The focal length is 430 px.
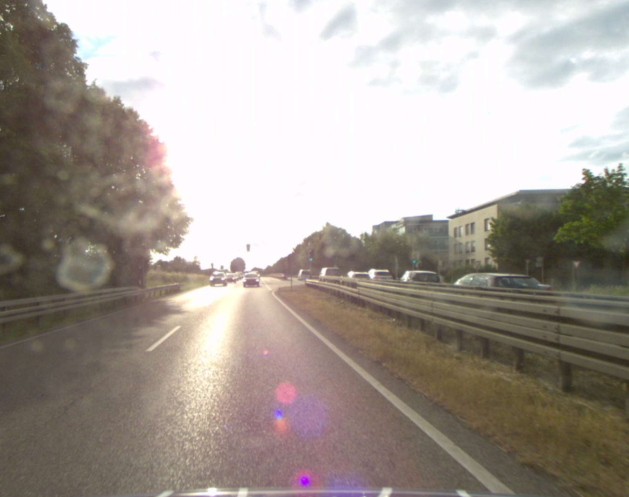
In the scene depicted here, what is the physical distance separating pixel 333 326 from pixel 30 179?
12447 mm

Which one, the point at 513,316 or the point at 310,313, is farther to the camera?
the point at 310,313

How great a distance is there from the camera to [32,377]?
249 inches

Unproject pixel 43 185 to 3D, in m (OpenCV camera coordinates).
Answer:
(-9.44, -2.22, 13.45)

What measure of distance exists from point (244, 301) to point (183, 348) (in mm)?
13663

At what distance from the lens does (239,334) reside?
1097 cm

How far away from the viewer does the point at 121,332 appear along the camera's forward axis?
11.3 meters

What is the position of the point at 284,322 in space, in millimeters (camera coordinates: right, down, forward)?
(-1103, 2372, 13440)

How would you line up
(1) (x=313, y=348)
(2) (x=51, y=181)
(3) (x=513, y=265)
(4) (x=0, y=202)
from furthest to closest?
(3) (x=513, y=265)
(4) (x=0, y=202)
(2) (x=51, y=181)
(1) (x=313, y=348)

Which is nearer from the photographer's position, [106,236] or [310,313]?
[310,313]

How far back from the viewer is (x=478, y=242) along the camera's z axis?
8503 cm

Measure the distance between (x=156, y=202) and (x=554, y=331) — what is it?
25.2 m

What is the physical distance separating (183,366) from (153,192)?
21.9 meters

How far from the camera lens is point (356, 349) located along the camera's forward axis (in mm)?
8701

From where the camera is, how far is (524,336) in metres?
6.20

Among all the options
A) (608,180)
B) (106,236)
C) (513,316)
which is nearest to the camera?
(513,316)

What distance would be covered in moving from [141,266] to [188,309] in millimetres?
11316

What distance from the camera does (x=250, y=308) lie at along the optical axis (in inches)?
715

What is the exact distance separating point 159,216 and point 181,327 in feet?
63.8

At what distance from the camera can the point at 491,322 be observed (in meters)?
7.10

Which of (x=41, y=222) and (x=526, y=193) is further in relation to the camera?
(x=526, y=193)

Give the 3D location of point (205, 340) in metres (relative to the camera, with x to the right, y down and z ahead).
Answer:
(-2.76, 2.25, 10.01)

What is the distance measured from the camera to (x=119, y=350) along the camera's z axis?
868cm
